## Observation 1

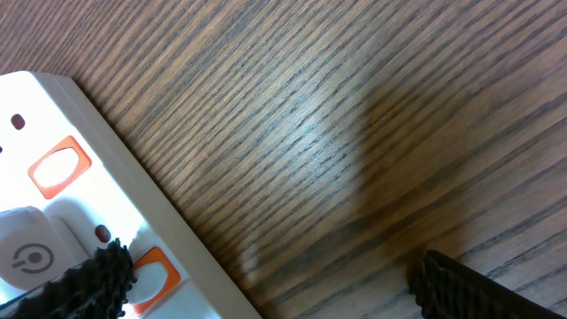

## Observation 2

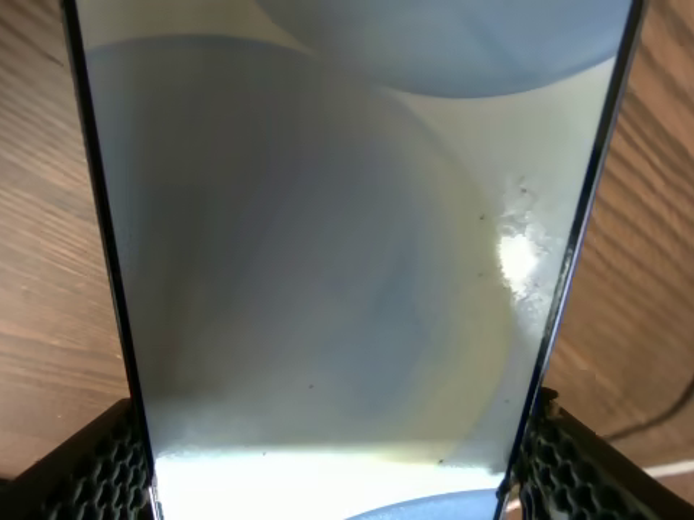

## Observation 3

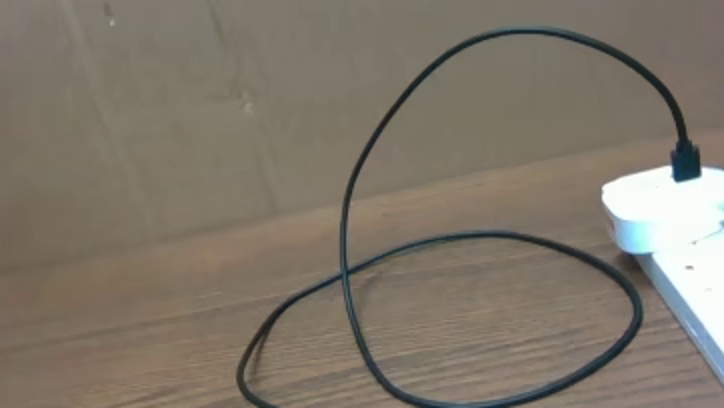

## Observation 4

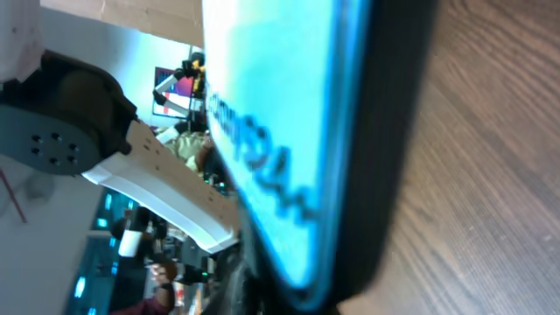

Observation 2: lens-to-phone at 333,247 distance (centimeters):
7
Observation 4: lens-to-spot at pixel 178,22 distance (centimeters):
72
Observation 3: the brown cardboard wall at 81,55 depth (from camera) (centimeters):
60
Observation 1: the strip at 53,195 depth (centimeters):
11
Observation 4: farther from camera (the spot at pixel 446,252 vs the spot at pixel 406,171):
spot at pixel 406,171
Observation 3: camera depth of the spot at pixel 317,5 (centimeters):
57
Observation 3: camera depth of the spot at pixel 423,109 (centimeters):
61
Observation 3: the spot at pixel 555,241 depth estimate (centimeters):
47
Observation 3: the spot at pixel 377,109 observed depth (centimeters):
61
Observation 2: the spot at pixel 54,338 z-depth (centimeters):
22
